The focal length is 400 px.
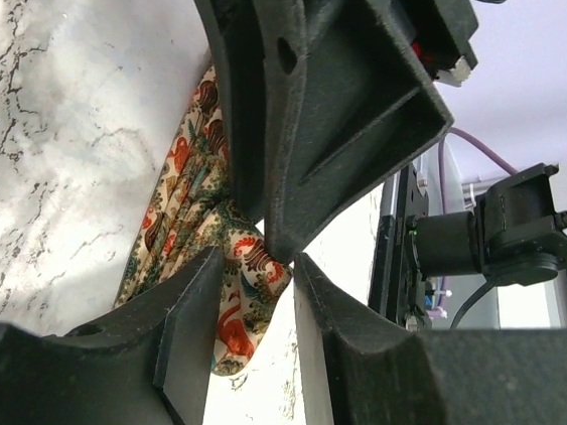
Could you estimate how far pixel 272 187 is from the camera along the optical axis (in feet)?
0.44

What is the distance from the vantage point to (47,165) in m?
0.13

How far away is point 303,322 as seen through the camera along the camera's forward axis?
108 mm

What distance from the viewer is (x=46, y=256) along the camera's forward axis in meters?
0.12

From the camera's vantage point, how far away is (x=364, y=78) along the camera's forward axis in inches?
4.93

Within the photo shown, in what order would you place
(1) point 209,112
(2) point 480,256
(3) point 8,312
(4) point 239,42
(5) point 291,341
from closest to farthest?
(3) point 8,312 → (4) point 239,42 → (1) point 209,112 → (5) point 291,341 → (2) point 480,256

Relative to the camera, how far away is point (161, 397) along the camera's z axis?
3.06 inches

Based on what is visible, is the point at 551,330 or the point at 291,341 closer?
the point at 551,330

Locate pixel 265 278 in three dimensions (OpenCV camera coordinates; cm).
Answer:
(-0.7, 2.4, 14.3)

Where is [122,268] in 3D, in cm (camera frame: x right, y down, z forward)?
(-6.0, 2.1, 14.5)

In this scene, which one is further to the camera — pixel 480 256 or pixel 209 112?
pixel 480 256

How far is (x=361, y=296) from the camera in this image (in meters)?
0.31

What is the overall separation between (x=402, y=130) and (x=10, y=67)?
13.2cm

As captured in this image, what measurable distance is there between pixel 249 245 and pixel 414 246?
278 mm

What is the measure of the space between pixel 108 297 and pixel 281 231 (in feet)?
0.22

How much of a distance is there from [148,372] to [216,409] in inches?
4.62

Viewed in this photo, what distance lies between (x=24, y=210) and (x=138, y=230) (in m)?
0.04

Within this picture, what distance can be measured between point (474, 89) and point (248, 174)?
544 millimetres

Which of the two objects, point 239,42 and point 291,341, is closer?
point 239,42

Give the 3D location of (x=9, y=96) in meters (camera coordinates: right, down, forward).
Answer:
(-0.087, -0.037, 0.121)

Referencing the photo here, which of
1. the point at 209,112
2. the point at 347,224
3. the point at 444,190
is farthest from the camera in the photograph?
the point at 444,190

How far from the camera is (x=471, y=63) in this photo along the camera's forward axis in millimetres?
127

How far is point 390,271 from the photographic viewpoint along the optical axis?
1.210 feet
